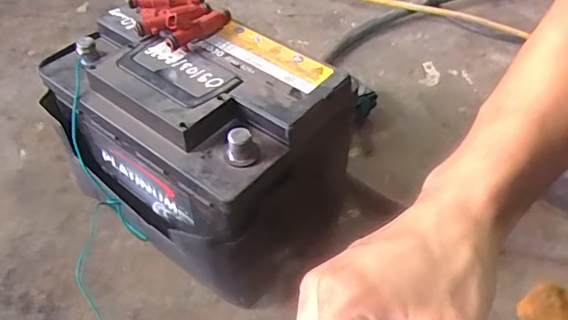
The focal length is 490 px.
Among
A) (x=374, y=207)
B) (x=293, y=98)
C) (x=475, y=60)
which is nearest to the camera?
(x=293, y=98)

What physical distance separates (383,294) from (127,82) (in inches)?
11.21

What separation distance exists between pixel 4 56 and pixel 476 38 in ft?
2.389

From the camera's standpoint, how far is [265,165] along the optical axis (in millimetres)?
372

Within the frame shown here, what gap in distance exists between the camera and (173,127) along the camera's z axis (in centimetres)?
37.2

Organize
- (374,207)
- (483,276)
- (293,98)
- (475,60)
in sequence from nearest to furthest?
(483,276), (293,98), (374,207), (475,60)

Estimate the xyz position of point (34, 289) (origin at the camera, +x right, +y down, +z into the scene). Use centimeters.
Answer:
(-24.2, 12.6, 48.2)

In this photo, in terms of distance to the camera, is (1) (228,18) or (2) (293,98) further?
(1) (228,18)

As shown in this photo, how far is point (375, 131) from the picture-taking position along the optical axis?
0.631 metres

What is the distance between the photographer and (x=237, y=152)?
36.2 cm

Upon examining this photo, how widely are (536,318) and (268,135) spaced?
300mm

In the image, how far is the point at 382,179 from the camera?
0.600 meters

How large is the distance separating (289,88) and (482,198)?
0.646 ft

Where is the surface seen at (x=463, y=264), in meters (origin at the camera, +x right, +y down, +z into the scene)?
(0.082, 0.048, 0.226)

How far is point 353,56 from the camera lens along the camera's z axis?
739 millimetres

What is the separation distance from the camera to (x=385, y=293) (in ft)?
0.706

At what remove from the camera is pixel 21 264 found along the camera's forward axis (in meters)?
0.499

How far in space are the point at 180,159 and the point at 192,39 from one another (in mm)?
121

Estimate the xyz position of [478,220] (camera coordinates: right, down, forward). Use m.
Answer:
(0.094, 0.029, 0.240)

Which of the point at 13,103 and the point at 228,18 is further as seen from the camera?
the point at 13,103

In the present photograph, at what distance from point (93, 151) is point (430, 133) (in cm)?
40.6

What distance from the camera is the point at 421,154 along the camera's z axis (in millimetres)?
620
